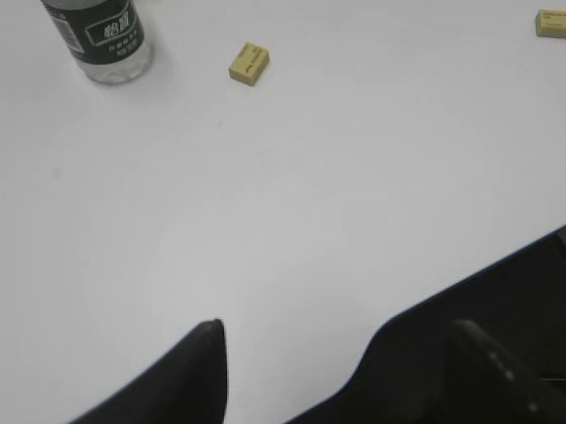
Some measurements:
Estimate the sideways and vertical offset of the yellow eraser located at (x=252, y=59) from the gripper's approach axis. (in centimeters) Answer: left: 6.2cm / up: 5.5cm
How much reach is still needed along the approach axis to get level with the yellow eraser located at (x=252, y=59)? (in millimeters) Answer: 327mm
